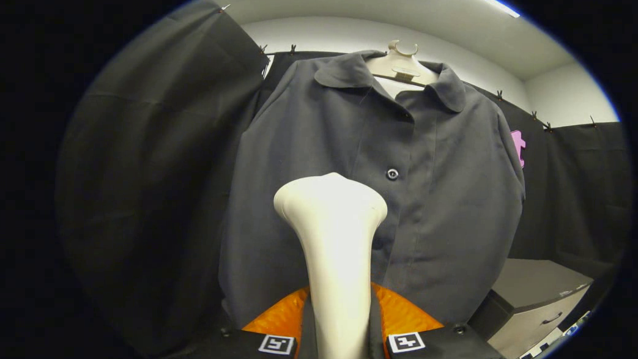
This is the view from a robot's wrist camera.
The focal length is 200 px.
[request] I want to know how far the white garment steamer @ <335, 250> is from the camera.
[reply] Its depth is about 11.0 cm.
[request] Let me know the depth of the button placket @ <392, 174>.
[reply] Maybe 23.6 cm.
[request] Give me the range from the camera to the dark grey buttoned shirt @ <436, 207>.
[reply] About 22.3 cm from the camera.
